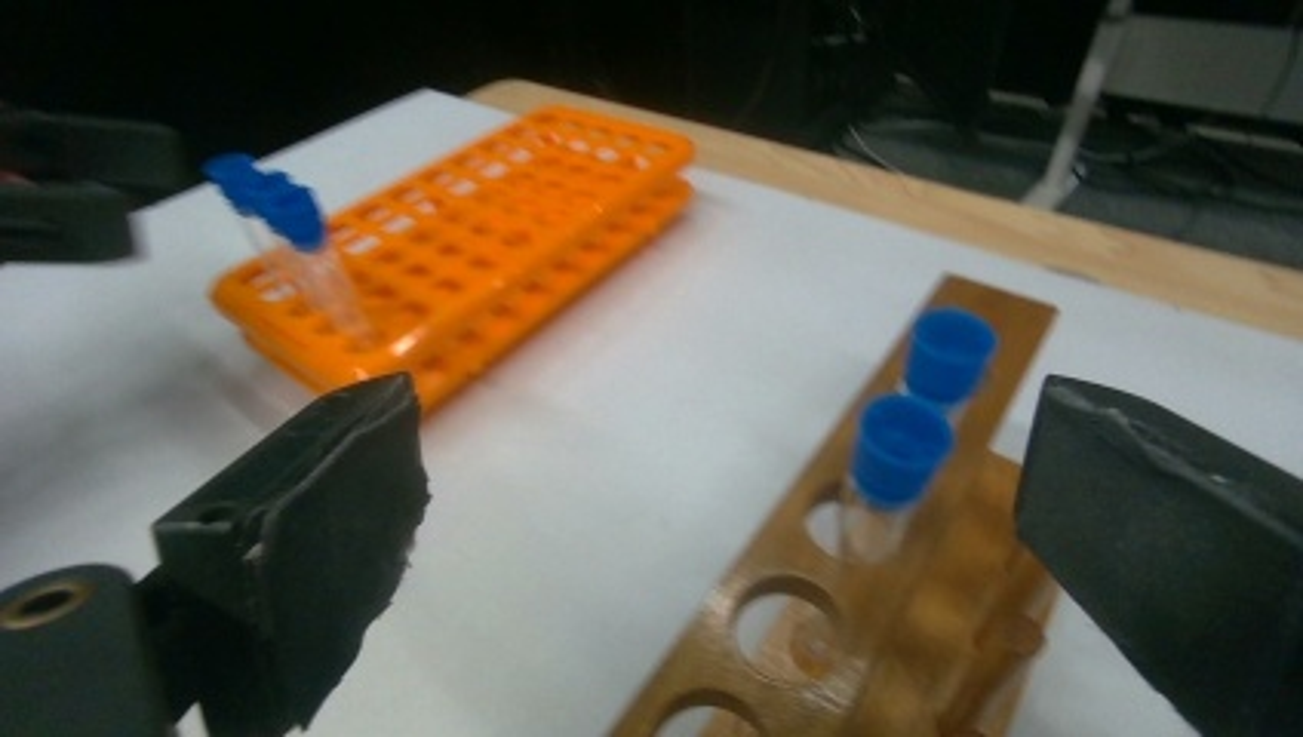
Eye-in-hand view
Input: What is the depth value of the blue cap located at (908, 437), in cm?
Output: 12.0
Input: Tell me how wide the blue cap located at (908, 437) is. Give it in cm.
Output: 1.4
